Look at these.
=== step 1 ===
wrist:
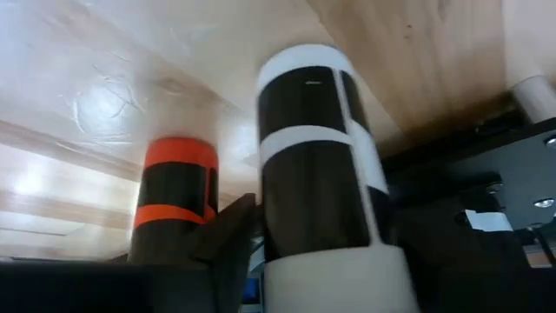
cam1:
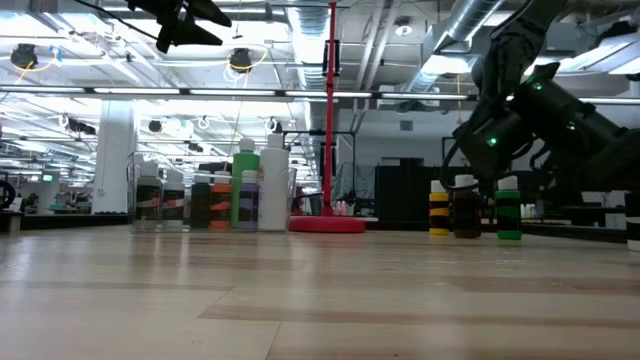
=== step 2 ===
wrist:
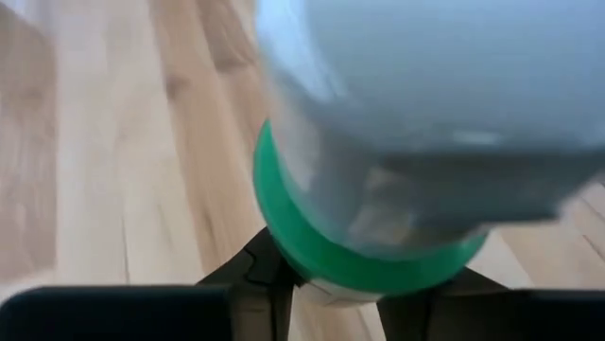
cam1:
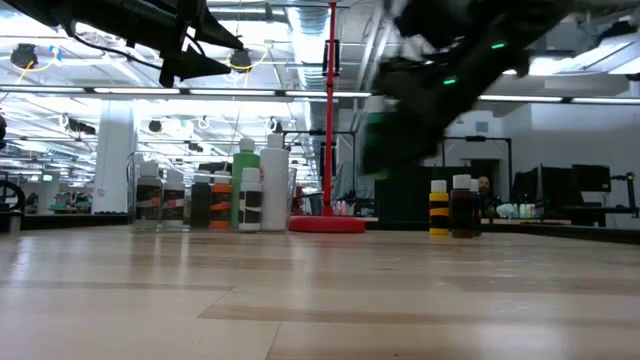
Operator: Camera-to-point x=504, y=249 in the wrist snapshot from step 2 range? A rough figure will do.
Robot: About 18 centimeters.
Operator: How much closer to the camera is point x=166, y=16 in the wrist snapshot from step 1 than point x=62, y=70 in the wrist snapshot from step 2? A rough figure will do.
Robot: 19 centimeters.
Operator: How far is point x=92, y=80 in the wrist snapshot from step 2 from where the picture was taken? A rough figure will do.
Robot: About 26 centimeters.
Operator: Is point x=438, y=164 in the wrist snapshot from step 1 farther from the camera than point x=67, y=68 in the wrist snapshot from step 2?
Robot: Nope.
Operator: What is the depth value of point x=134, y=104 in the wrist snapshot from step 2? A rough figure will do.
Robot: About 25 centimeters.
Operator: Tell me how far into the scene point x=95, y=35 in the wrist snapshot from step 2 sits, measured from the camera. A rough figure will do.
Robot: About 29 centimeters.
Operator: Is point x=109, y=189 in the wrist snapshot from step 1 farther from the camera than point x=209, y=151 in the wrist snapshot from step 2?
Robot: Nope.
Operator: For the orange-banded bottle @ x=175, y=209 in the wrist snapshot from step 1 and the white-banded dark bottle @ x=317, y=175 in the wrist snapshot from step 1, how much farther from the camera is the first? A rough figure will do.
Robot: About 4 centimeters.
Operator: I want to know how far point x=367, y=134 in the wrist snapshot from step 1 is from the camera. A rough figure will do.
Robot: About 8 centimeters.
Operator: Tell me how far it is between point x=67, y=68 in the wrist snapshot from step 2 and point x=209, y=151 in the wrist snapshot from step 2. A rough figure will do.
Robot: About 17 centimeters.
